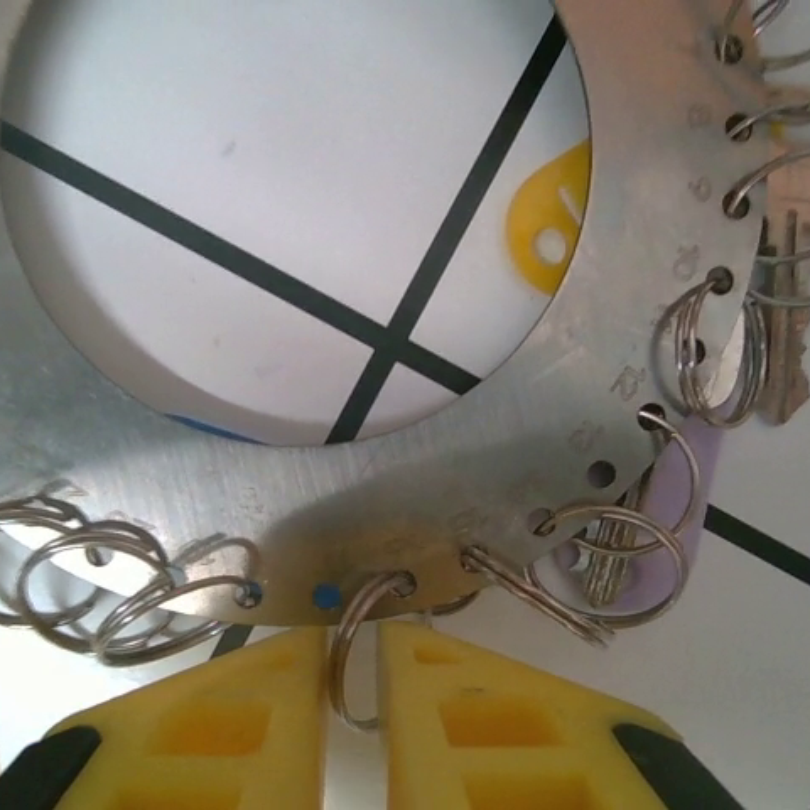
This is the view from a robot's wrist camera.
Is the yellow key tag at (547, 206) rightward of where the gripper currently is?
yes
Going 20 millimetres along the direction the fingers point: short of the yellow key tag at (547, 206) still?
yes
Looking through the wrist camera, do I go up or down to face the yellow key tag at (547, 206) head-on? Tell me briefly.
Should be up.
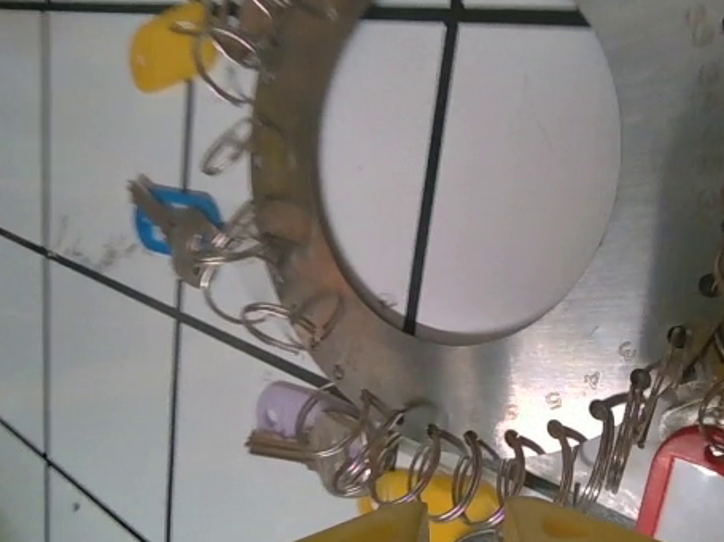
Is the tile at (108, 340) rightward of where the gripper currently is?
no
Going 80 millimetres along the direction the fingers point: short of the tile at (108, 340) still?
yes
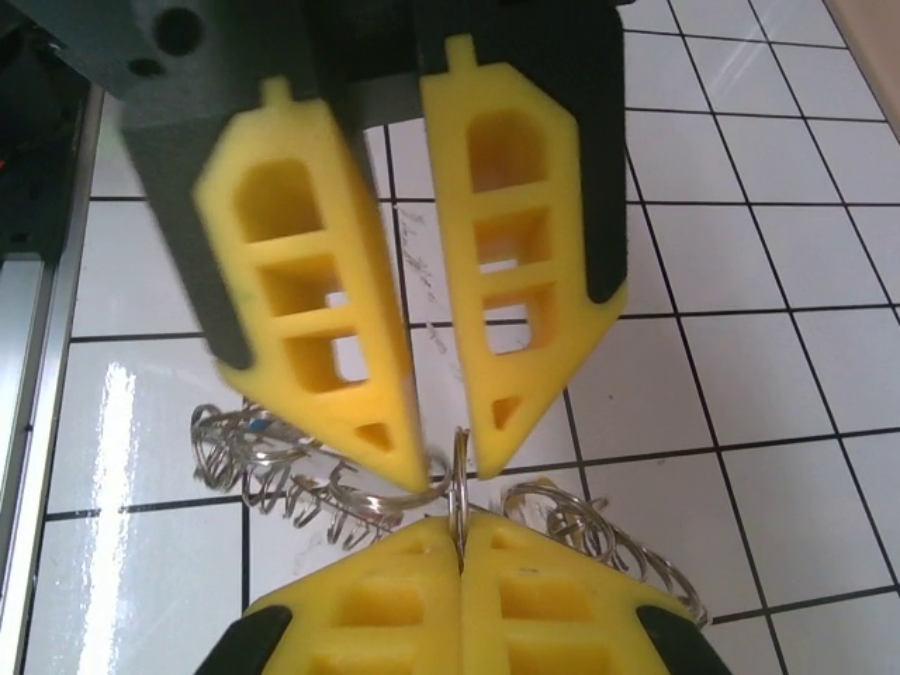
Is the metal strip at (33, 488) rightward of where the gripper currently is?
no
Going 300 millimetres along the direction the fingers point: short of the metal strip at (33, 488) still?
no
